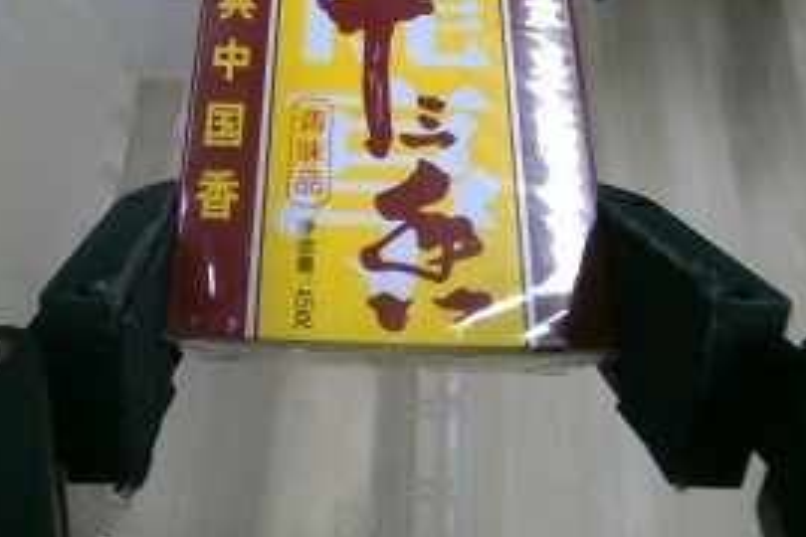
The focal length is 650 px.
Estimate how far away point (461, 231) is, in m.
0.09
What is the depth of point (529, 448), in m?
0.23
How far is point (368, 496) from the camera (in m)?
0.22
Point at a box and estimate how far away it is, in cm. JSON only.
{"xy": [386, 228], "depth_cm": 8.7}
